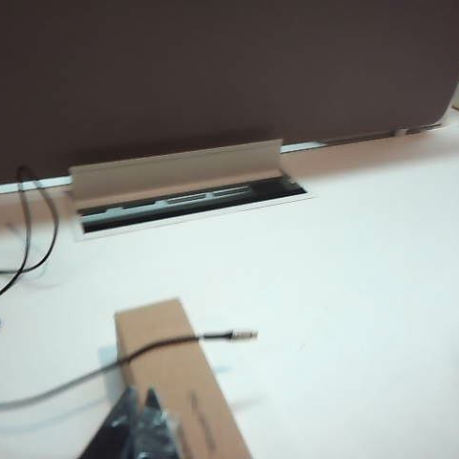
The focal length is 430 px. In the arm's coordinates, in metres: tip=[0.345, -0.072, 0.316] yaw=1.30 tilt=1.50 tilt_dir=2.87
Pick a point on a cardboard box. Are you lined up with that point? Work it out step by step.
Cardboard box: at (180, 382)
Where the gripper would land if it went straight down: below the image
Offset right in the image ≈ 0.004 m
Offset up in the image ≈ 0.173 m
Image right, in the arm's axes = (cos(yaw), sin(yaw)) = (cos(1.30), sin(1.30)) = (0.267, 0.964)
Image up, in the arm's axes = (-sin(yaw), cos(yaw)) = (-0.964, 0.267)
Move = offset right × image right + offset up × image up = 0.004 × (0.267, 0.964) + 0.173 × (-0.964, 0.267) = (-0.166, 0.050) m
Target = tip + move = (0.345, -0.072) + (-0.166, 0.050) = (0.179, -0.022) m
Distance to move = √((-0.166)² + 0.050²) = 0.173 m
Lined up (within 0.02 m)? 0.173 ≥ 0.02, so no
